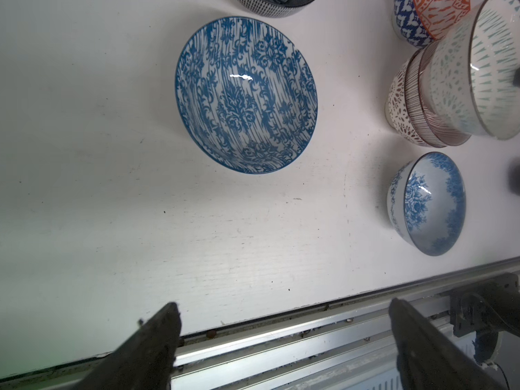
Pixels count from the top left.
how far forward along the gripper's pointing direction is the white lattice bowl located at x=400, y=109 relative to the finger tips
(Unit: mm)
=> Roughly 208 millimeters.
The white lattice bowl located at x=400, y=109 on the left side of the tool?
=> No.
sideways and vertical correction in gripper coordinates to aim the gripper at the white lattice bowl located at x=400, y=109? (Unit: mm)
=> Right: 127 millimeters, up: 37 millimeters.
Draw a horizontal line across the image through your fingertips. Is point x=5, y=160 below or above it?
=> Above.
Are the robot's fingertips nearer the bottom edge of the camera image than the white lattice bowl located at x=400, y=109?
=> Yes.
